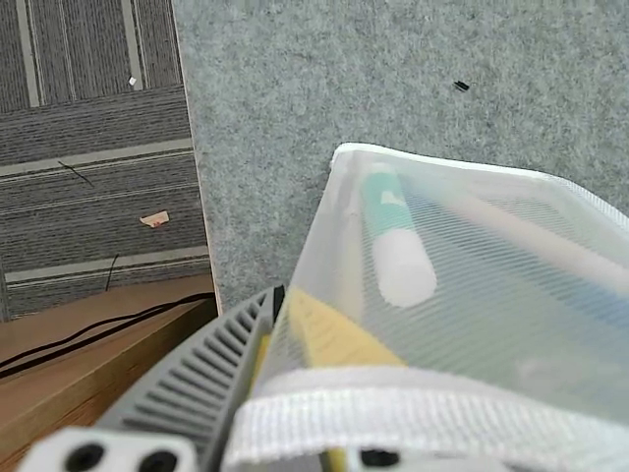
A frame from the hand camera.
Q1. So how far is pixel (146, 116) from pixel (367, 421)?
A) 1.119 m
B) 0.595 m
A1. A)

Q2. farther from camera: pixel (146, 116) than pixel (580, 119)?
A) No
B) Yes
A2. B)

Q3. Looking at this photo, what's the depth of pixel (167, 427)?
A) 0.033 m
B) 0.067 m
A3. B)

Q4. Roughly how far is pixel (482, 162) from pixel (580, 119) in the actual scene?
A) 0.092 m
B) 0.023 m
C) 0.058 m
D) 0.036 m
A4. C)

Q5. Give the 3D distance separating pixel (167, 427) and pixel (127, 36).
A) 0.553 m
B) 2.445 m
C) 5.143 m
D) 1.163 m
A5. D)

